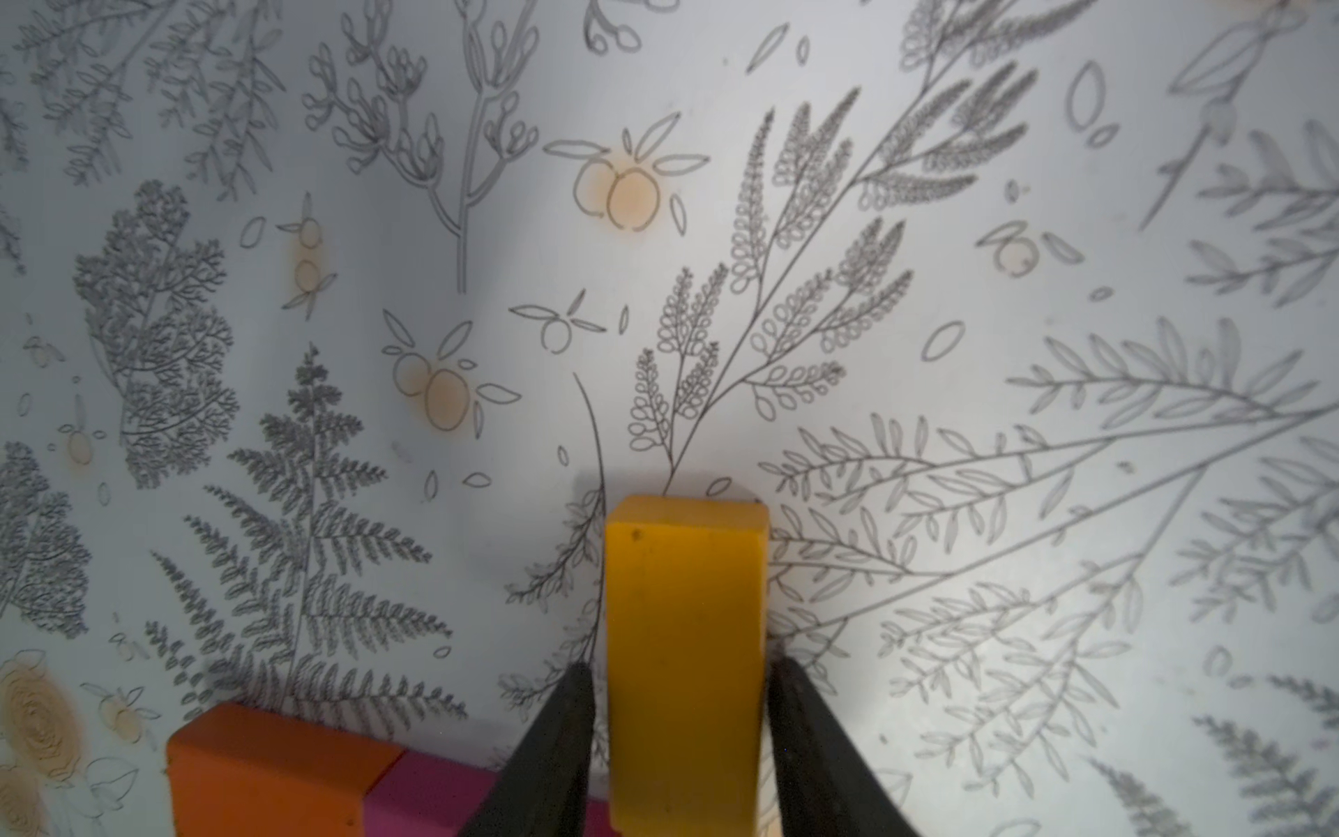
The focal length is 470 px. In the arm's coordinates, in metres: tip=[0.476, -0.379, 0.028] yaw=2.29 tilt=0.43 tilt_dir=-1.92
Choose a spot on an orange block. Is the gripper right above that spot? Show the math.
Orange block: pixel (268, 768)
Spot straight below the gripper: (677, 682)
Error right in the picture ~ -0.101 m
Error up in the picture ~ -0.030 m
Picture right, in the arm's axes = (cos(yaw), sin(yaw)) = (cos(2.29), sin(2.29)) = (-0.659, 0.752)
Picture up, in the arm's axes = (-sin(yaw), cos(yaw)) = (-0.752, -0.659)
Move = error right * picture right + error up * picture up = -0.101 * (-0.659, 0.752) + (-0.030) * (-0.752, -0.659) = (0.089, -0.056) m
New position = tip + move = (0.476, -0.379) + (0.089, -0.056) = (0.565, -0.435) m
Distance to move = sqrt(0.089**2 + (-0.056)**2) = 0.105 m
Lined up (within 0.02 m)? 0.105 >= 0.02, so no
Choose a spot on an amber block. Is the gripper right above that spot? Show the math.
Amber block: pixel (683, 652)
Spot straight below the gripper: (677, 682)
Error right in the picture ~ 0.003 m
Error up in the picture ~ 0.012 m
Picture right, in the arm's axes = (cos(yaw), sin(yaw)) = (cos(2.29), sin(2.29)) = (-0.659, 0.752)
Picture up, in the arm's axes = (-sin(yaw), cos(yaw)) = (-0.752, -0.659)
Move = error right * picture right + error up * picture up = 0.003 * (-0.659, 0.752) + 0.012 * (-0.752, -0.659) = (-0.011, -0.006) m
New position = tip + move = (0.476, -0.379) + (-0.011, -0.006) = (0.465, -0.385) m
Distance to move = sqrt((-0.011)**2 + (-0.006)**2) = 0.013 m
Lined up (within 0.02 m)? 0.013 < 0.02, so yes
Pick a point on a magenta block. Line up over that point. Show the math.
Magenta block: pixel (427, 792)
Spot straight below the gripper: (677, 682)
Error right in the picture ~ -0.061 m
Error up in the picture ~ -0.033 m
Picture right, in the arm's axes = (cos(yaw), sin(yaw)) = (cos(2.29), sin(2.29)) = (-0.659, 0.752)
Picture up, in the arm's axes = (-sin(yaw), cos(yaw)) = (-0.752, -0.659)
Move = error right * picture right + error up * picture up = -0.061 * (-0.659, 0.752) + (-0.033) * (-0.752, -0.659) = (0.065, -0.024) m
New position = tip + move = (0.476, -0.379) + (0.065, -0.024) = (0.541, -0.403) m
Distance to move = sqrt(0.065**2 + (-0.024)**2) = 0.069 m
Lined up before moving (within 0.02 m)? 0.069 >= 0.02, so no
